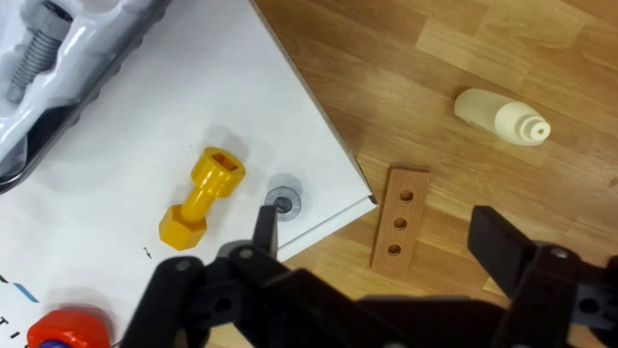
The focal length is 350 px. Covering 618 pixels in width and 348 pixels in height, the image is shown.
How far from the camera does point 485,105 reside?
284mm

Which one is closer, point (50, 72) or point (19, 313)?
point (50, 72)

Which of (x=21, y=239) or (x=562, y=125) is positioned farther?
(x=562, y=125)

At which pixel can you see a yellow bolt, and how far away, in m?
[200,201], 0.224 m

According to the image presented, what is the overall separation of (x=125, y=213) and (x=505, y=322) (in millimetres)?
247

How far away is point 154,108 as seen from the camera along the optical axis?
0.745 ft

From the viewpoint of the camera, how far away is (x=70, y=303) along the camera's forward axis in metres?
0.280

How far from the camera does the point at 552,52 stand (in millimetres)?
321

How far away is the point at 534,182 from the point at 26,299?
0.466 meters

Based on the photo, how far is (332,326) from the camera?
0.078 meters

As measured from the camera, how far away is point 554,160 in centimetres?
35.3

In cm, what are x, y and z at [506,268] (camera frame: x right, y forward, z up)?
(7.3, 13.2, -3.4)

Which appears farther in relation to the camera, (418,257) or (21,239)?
(418,257)

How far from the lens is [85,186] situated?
0.245 metres

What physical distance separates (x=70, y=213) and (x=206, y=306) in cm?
19.8

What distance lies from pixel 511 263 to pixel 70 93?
0.702 ft

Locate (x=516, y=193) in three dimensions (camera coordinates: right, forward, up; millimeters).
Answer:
(213, 364, -18)

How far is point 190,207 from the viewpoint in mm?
228
